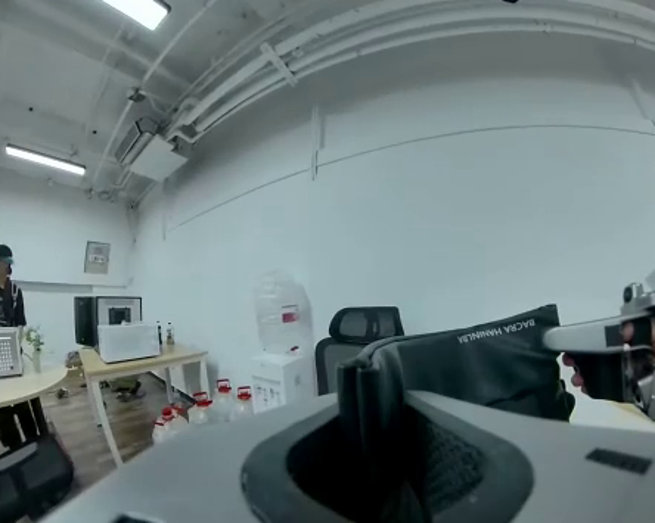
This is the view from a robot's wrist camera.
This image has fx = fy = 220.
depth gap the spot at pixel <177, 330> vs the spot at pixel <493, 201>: 1.65 metres
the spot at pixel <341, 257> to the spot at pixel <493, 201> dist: 0.96 metres
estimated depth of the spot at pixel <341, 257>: 1.43 metres
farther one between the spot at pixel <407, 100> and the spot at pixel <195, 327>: The spot at pixel <195, 327>
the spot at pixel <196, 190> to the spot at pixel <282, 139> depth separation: 0.77 metres
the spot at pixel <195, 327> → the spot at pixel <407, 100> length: 2.93 metres
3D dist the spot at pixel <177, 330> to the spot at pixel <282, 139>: 2.54 metres
